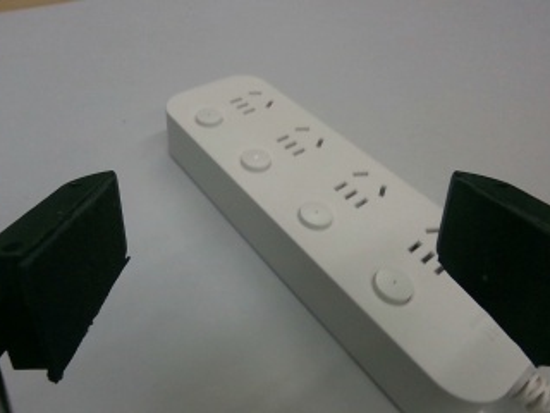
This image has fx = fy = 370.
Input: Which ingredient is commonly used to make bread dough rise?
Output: Yeast
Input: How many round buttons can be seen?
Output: Four
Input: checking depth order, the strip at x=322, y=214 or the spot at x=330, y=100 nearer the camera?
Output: The strip at x=322, y=214, I think.
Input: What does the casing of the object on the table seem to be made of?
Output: White plastic
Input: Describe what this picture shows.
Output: A white power strip with sockets and round buttons lies on a pale surface, with two dark gripper fingers at the left and right edges.
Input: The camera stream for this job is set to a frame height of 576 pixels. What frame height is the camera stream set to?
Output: 576 pixels
